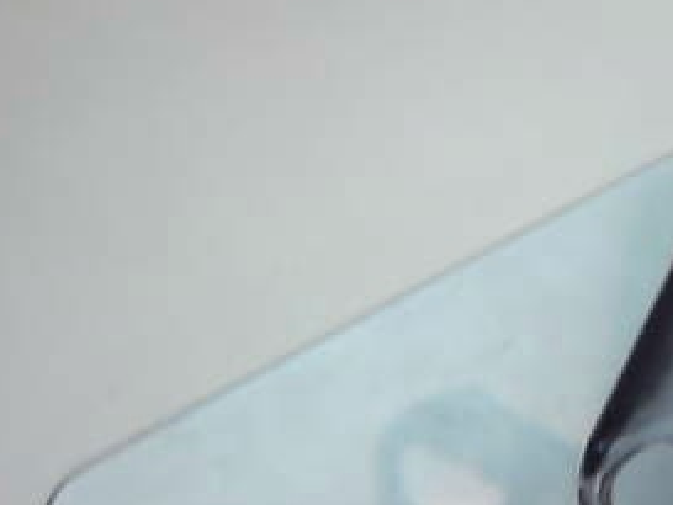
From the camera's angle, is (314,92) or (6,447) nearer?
(6,447)

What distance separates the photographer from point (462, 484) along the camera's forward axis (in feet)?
0.67

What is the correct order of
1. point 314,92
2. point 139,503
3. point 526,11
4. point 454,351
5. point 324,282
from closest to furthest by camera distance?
1. point 139,503
2. point 454,351
3. point 324,282
4. point 314,92
5. point 526,11

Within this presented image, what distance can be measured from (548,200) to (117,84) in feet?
0.35

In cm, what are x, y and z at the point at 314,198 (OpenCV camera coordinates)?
(-0.5, -1.3, 26.0)

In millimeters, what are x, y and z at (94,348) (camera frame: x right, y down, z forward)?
(-49, 19, 236)

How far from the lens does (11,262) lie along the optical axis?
0.24m

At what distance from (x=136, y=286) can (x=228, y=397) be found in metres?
0.04

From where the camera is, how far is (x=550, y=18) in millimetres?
298

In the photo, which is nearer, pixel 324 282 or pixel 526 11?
pixel 324 282

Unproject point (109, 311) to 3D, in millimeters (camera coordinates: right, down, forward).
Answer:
(-47, 12, 240)

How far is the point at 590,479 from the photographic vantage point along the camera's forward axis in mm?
208

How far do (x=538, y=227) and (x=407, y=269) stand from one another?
32 millimetres

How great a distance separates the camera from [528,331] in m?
0.22

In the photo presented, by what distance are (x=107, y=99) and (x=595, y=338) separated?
0.13m

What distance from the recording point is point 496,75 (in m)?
0.29

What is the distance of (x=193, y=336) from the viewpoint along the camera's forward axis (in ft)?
0.78

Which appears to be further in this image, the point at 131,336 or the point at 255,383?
the point at 131,336

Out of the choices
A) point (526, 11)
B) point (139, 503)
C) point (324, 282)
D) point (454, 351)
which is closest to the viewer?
point (139, 503)

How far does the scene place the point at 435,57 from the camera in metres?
0.29

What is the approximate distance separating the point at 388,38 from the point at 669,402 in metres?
0.12

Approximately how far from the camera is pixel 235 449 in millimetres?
205

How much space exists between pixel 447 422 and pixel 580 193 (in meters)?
0.08
